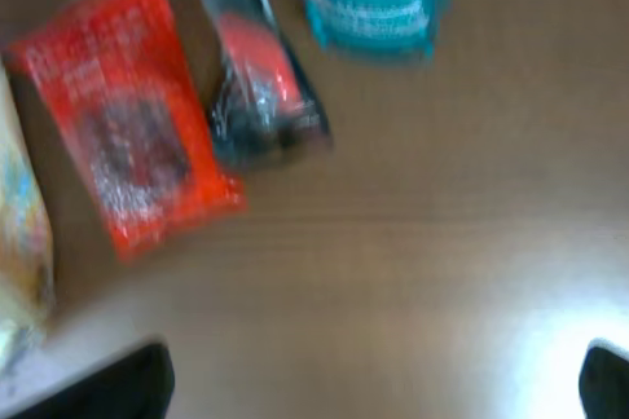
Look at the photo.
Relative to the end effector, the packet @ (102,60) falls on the left.
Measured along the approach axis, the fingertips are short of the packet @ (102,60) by 20.3 centimetres.
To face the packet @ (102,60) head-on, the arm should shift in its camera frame up.
